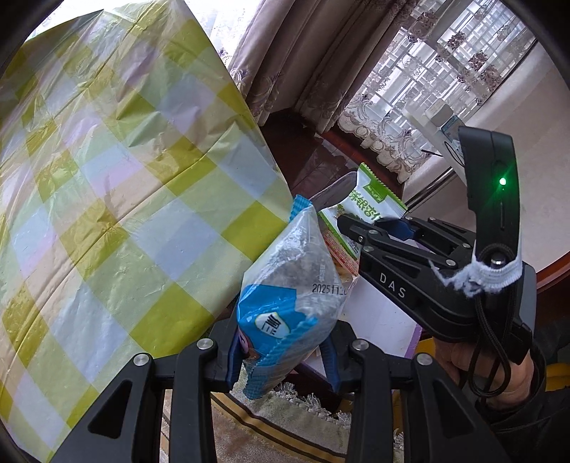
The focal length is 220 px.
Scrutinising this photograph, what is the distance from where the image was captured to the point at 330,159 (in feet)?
5.222

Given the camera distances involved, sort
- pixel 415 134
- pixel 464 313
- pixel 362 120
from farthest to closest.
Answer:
1. pixel 362 120
2. pixel 415 134
3. pixel 464 313

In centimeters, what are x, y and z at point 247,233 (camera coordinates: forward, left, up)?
(19.5, 3.1, 1.1)

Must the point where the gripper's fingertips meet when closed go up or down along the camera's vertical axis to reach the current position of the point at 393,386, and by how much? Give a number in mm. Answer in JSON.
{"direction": "down", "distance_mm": 18}

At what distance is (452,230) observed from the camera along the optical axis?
0.491ft

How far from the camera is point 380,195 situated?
0.555ft

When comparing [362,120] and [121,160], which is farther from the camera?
[362,120]

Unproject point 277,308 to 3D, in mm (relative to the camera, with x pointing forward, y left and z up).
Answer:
(80, 2, -24)

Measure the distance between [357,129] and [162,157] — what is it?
1.602 meters

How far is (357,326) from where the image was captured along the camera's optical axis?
35.7 cm

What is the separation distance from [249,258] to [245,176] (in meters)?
0.087

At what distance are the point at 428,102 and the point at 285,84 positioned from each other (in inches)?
40.92

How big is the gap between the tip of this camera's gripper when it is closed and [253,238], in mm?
81

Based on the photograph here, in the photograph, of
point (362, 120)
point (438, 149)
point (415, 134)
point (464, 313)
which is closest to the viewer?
point (464, 313)

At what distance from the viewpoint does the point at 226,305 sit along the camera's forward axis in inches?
6.60

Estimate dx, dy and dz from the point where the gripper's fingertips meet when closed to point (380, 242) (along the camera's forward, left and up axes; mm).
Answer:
(5, -66, 37)

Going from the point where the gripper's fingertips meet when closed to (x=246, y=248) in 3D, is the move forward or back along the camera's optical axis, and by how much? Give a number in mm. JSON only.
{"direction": "forward", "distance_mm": 57}

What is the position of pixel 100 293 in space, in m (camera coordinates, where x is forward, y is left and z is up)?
(0.121, 0.137, -0.036)

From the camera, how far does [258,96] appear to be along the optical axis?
85.7 centimetres

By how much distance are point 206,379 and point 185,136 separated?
226mm

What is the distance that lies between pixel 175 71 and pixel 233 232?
0.199 m

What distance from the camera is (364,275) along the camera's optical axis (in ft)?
0.439

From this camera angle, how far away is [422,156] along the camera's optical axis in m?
1.254

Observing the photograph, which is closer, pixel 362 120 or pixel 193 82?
pixel 193 82

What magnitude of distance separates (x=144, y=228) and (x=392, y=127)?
1.640m

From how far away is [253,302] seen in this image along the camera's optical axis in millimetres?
85

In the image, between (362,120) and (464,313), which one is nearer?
(464,313)
